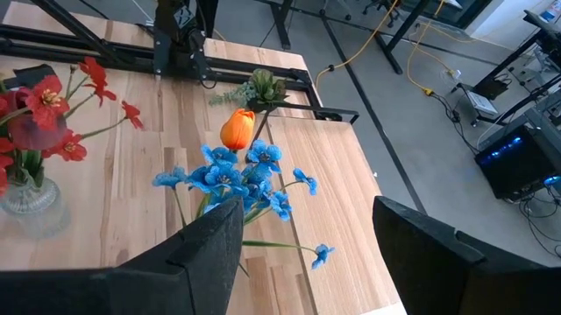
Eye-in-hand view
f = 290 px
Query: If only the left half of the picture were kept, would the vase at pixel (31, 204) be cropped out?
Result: No
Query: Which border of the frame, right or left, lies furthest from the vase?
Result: Right
